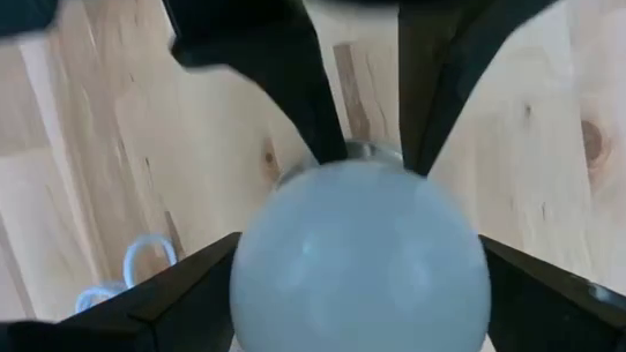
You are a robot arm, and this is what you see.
<question>Camera-to-point at (558, 43) range in cm? Answer in JSON.</question>
<answer>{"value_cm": 20.5}</answer>
<question>Camera-to-point at (67, 336) range in cm? Answer in JSON.</question>
<answer>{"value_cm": 4.1}</answer>
<question>Camera-to-point at (282, 67) range in cm? Answer in JSON.</question>
<answer>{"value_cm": 8.5}</answer>
<question>Camera-to-point at (110, 248) range in cm? Answer in JSON.</question>
<answer>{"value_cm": 23.6}</answer>
<question>Camera-to-point at (258, 204) range in cm? Answer in JSON.</question>
<answer>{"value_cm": 22.6}</answer>
